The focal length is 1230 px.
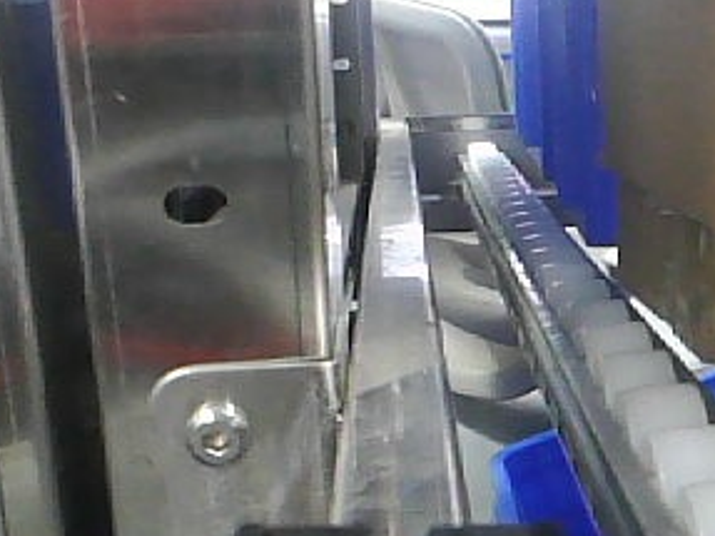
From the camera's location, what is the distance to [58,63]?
23.1cm

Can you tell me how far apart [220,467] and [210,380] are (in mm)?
20

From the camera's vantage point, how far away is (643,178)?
0.482 m

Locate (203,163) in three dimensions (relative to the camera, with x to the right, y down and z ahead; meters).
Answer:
(-0.030, -0.020, 0.237)

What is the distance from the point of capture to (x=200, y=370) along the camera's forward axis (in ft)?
0.818

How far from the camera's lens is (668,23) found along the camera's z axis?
0.409 meters

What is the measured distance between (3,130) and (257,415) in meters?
0.076

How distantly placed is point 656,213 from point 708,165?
0.107m

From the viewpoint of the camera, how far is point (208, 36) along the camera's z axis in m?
0.227

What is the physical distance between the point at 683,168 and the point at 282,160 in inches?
8.44

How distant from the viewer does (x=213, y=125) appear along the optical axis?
9.21 inches

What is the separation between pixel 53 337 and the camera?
0.248 meters

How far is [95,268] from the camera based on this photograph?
0.243 meters

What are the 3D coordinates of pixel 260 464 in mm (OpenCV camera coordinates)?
(-20, 41, 256)

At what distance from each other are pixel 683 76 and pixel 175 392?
0.222 metres

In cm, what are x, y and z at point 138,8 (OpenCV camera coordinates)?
(-4.0, -4.8, 22.5)

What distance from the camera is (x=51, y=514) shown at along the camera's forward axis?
0.838 ft

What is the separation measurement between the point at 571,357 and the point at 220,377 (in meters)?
0.212
